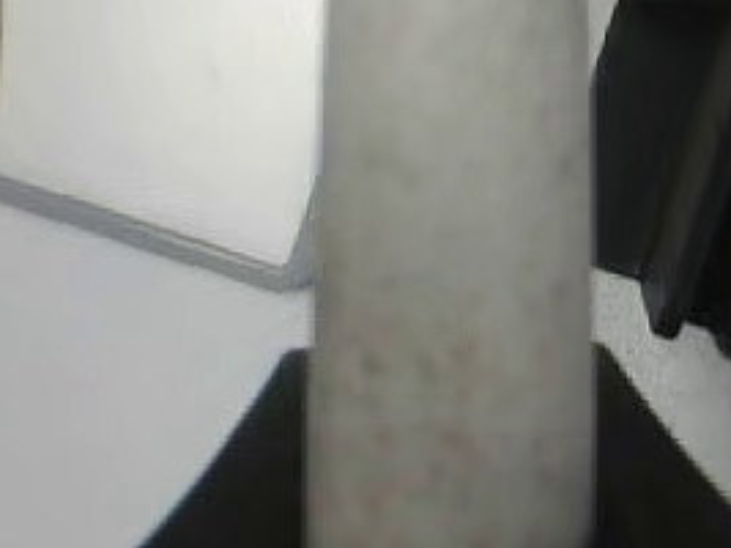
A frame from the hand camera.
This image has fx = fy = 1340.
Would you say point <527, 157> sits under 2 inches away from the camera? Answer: no
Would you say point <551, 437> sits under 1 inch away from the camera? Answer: no
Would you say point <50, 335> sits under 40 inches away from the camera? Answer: yes
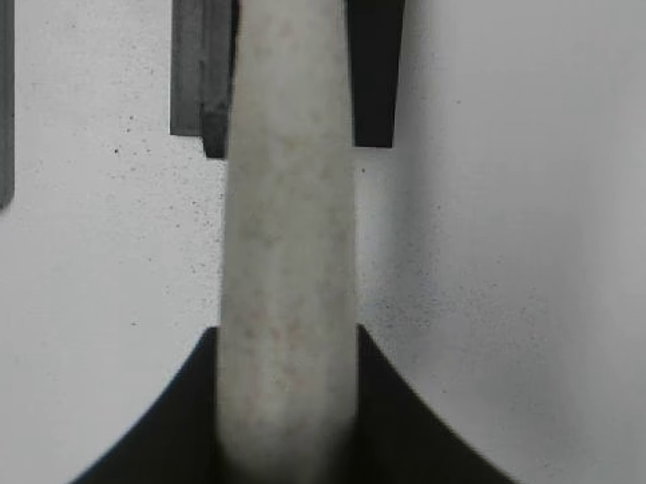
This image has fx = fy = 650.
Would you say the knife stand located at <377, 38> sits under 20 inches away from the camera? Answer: yes
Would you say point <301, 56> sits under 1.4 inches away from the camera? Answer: no
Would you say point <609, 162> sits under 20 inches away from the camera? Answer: yes
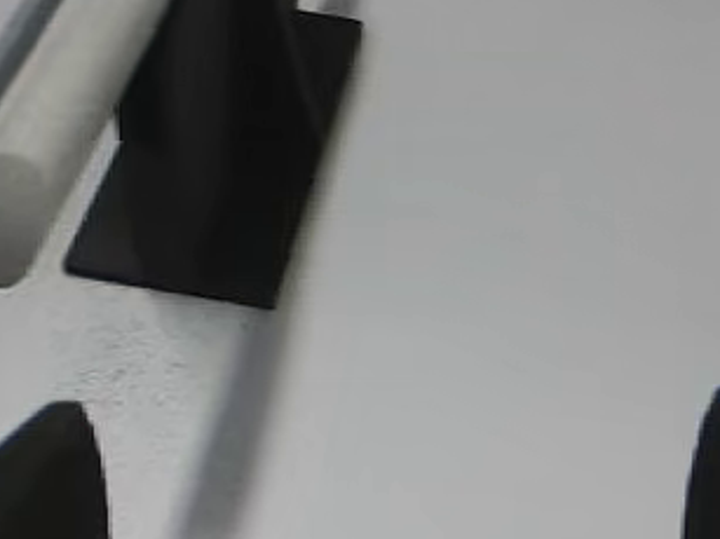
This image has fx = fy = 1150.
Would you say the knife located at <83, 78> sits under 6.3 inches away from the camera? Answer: no
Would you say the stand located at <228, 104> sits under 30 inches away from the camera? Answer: yes
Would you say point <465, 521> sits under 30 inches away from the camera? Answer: yes
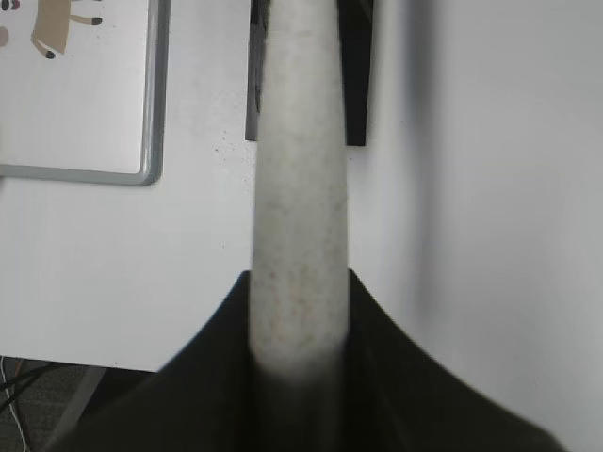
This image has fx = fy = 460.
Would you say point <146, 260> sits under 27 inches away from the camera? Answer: yes
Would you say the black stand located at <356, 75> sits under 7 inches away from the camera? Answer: no
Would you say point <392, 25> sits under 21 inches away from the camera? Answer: yes
